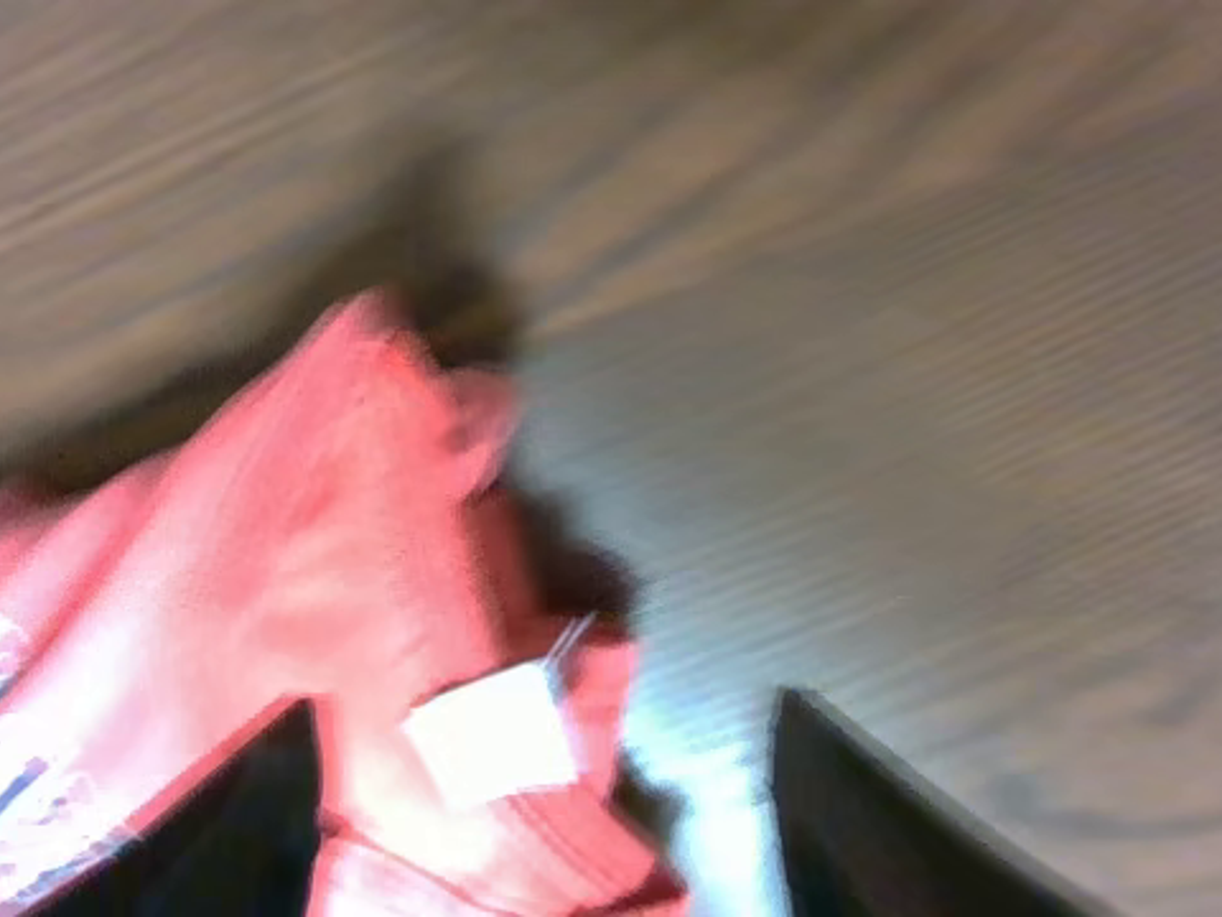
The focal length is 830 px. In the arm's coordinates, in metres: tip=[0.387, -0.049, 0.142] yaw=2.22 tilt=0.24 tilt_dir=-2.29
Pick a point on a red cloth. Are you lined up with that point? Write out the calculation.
Red cloth: pixel (42, 683)
Where the gripper would land: (568, 474)
Gap right in the image ≈ -0.137 m
Gap up in the image ≈ -0.049 m
Image right, in the arm's axes = (cos(yaw), sin(yaw)) = (cos(2.22), sin(2.22)) = (-0.605, 0.797)
Image up, in the arm's axes = (-sin(yaw), cos(yaw)) = (-0.797, -0.605)
Move = gap right × image right + gap up × image up = -0.137 × (-0.605, 0.797) + (-0.049) × (-0.797, -0.605) = (0.122, -0.080) m
New position = tip + move = (0.387, -0.049) + (0.122, -0.080) = (0.509, -0.129) m
Distance to move = √(0.122² + (-0.080)²) = 0.146 m
Lined up (within 0.02 m)? 0.146 ≥ 0.02, so no
